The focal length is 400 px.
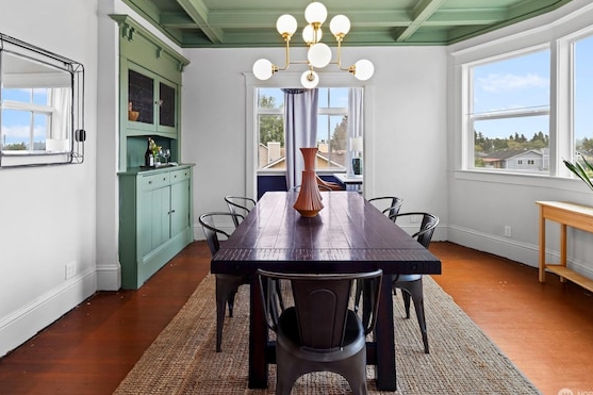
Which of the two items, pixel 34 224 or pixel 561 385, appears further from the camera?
pixel 34 224

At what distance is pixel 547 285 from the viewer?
11.6ft

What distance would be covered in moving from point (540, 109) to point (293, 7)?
278 centimetres

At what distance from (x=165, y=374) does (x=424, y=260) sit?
1.48 m

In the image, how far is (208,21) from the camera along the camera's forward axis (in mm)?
4351

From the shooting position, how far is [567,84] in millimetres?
3760

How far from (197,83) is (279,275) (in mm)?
4295

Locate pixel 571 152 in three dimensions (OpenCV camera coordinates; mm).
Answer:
(2624, -429, 3795)

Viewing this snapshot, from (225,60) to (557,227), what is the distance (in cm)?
422

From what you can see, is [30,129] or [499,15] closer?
[30,129]

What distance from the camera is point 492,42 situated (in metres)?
4.46

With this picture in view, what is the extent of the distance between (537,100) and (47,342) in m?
4.78

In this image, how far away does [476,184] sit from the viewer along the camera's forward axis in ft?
15.8

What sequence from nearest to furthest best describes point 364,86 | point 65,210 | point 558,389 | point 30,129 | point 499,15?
point 558,389 < point 30,129 < point 65,210 < point 499,15 < point 364,86

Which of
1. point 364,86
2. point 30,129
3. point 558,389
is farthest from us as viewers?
point 364,86

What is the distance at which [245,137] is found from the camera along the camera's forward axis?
5.18 m

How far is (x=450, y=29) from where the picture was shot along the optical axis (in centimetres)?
494

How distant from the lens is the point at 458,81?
4.91 metres

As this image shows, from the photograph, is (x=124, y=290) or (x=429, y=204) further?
(x=429, y=204)

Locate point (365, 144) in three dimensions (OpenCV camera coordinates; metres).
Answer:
(0.91, -0.70, 5.20)

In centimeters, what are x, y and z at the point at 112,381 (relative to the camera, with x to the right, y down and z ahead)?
(-95, 95, 208)

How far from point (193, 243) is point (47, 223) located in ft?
8.15

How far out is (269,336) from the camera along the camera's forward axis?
254 centimetres
